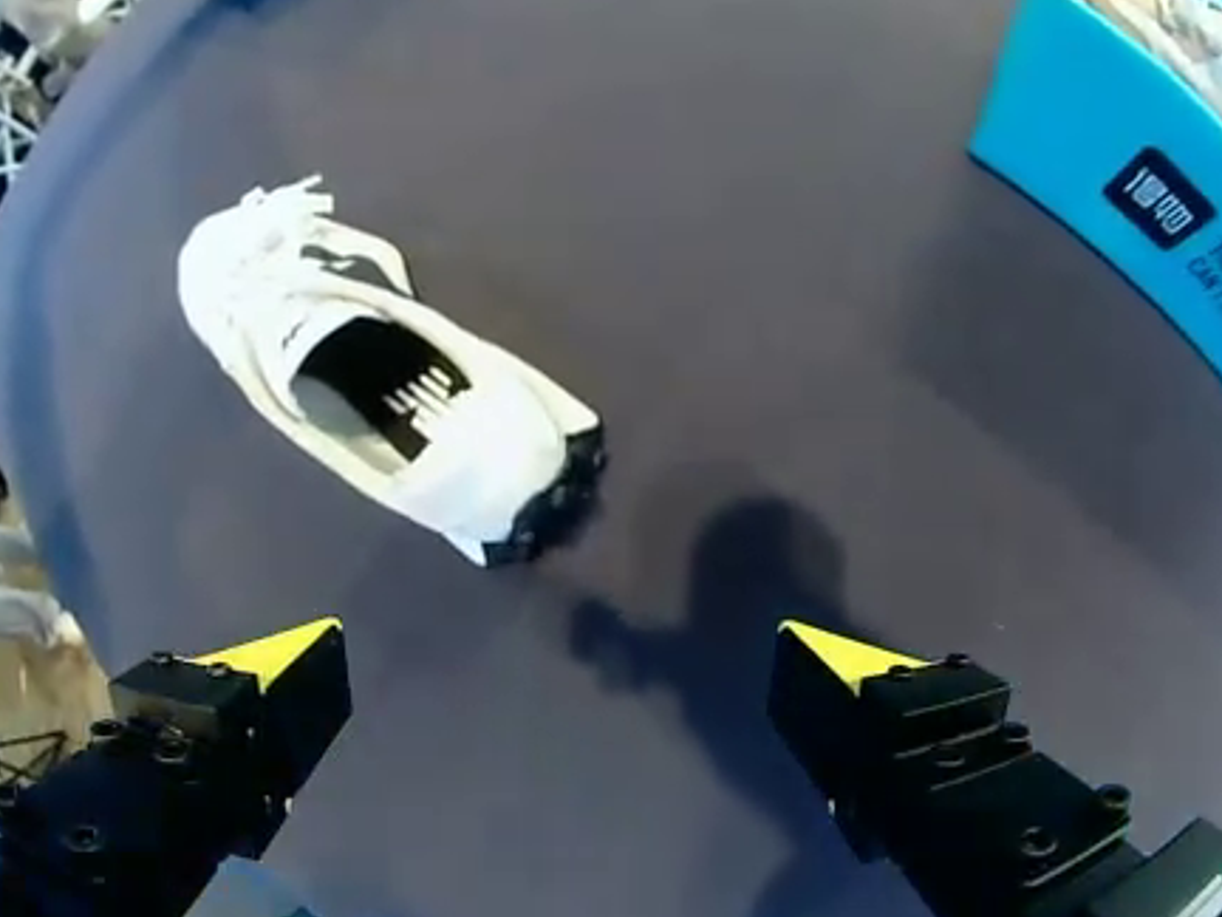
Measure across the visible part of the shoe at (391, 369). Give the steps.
True span ≈ 7.6 cm
Edges: (318, 456), (439, 314)
Span in the image = √((439 - 318)² + (456 - 314)²) = 187 px
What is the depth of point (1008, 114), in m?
0.220
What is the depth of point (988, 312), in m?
0.255
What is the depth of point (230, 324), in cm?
23.7
